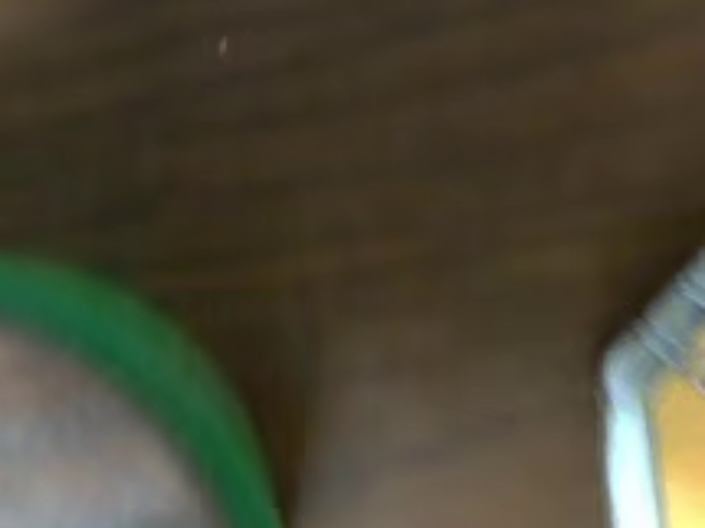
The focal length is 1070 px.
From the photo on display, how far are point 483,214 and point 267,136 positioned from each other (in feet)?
0.109

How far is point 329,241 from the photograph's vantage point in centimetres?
15.6

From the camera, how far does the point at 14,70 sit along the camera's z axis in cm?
15.1

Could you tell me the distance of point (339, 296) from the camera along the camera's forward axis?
15.6cm

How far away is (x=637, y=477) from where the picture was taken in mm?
153

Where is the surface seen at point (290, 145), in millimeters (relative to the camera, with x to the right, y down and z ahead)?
(-10, -17, 155)

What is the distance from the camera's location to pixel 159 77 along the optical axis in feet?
0.503

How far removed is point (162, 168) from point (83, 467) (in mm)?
45

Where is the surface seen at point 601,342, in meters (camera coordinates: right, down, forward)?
(0.035, 0.011, 0.161)

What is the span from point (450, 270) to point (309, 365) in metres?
0.025

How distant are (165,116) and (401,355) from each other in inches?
1.92

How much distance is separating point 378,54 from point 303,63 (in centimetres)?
1.1

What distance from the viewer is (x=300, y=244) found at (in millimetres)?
156

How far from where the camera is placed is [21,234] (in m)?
0.151

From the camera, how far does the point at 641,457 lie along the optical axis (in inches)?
5.95

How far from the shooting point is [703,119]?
0.535ft

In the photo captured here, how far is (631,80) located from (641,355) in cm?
4.0

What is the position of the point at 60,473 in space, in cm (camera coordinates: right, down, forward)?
(-4.3, 3.1, 15.1)
